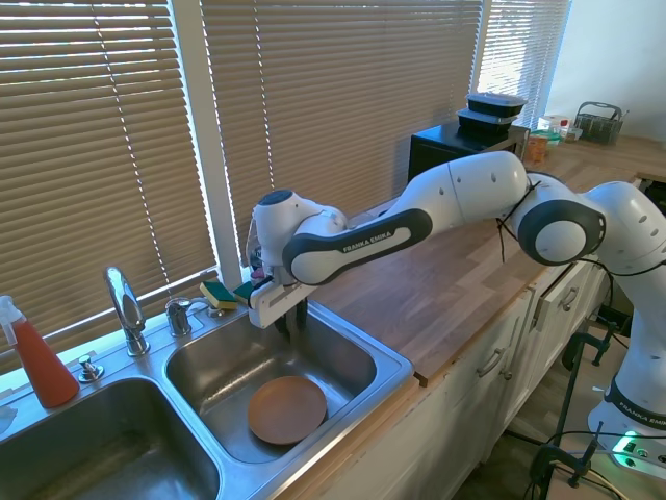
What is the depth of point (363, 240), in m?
0.679
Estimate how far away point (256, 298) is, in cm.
81.9
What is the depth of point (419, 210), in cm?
66.8
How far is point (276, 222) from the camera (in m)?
0.767
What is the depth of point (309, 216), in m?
0.779
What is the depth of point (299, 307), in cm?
93.6
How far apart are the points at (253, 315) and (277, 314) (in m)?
0.053
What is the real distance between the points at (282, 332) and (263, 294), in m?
0.151
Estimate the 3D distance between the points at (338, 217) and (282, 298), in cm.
21.3
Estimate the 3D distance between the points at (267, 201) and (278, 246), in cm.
8.6
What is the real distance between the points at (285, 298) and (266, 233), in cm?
16.2
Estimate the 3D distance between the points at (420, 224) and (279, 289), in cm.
33.0
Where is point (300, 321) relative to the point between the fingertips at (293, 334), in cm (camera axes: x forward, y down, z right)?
-0.8, -3.3, 1.5
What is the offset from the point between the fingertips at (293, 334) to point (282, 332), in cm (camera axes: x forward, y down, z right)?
-3.3, -1.1, -2.3
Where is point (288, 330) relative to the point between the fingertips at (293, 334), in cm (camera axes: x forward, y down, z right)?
-4.0, -1.7, -0.8
